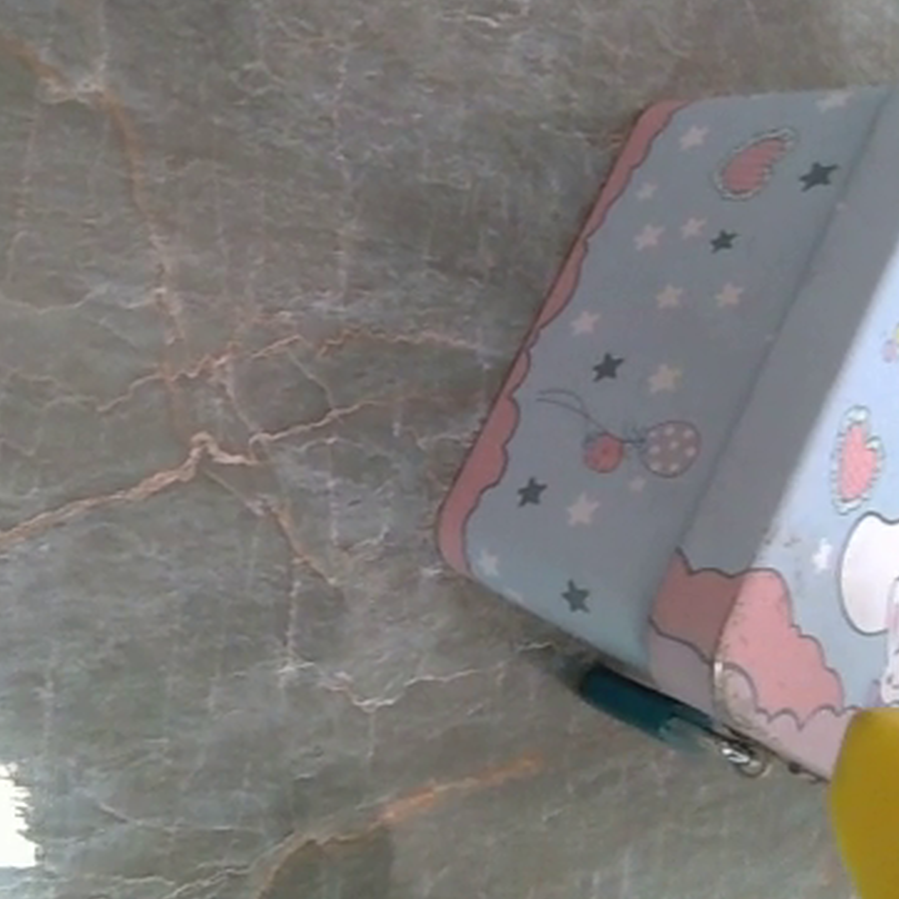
Query: How far should you strafe to line up with the cartoon tin at pixel (842, 464) in inches?
Result: right: 3.3 inches
Query: How far ahead along the tool axis is the cartoon tin at pixel (842, 464) from the TCP in inches?
Result: about 3.0 inches
